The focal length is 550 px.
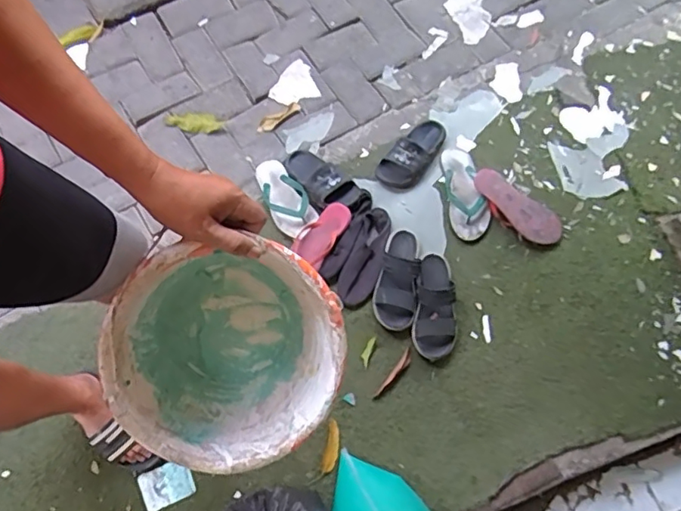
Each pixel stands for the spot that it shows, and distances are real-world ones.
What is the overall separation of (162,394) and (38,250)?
247 millimetres

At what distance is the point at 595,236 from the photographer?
4.637 feet

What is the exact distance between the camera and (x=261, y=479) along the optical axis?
1.18m

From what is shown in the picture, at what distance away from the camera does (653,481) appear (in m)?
1.32

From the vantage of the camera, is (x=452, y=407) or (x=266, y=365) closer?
(x=266, y=365)

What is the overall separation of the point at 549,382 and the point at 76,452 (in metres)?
1.06

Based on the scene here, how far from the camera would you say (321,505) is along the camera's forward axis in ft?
3.64

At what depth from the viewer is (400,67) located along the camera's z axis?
1628mm

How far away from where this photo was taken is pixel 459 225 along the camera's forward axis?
4.539 feet

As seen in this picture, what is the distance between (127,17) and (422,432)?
1472mm

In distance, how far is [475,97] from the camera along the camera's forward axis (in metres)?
1.57

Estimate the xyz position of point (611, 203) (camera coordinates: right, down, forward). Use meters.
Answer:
(0.690, -0.132, 1.442)

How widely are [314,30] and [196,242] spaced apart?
1.34 metres

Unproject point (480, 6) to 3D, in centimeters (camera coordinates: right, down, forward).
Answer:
(43.5, -77.8, 174.1)

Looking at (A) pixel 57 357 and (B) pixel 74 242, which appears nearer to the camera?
(B) pixel 74 242

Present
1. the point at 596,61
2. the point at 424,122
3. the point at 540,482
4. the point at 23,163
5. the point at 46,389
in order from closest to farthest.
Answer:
the point at 23,163, the point at 46,389, the point at 540,482, the point at 424,122, the point at 596,61

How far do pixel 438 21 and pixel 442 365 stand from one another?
107.8 centimetres

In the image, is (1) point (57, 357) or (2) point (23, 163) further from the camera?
(1) point (57, 357)

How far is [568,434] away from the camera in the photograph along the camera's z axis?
4.063 ft

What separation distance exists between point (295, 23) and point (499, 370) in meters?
1.17

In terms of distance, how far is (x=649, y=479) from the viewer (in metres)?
1.32

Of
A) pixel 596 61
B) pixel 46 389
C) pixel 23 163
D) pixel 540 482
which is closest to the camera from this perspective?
pixel 23 163

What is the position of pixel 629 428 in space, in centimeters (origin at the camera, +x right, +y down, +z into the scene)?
(64.6, 38.6, 126.4)
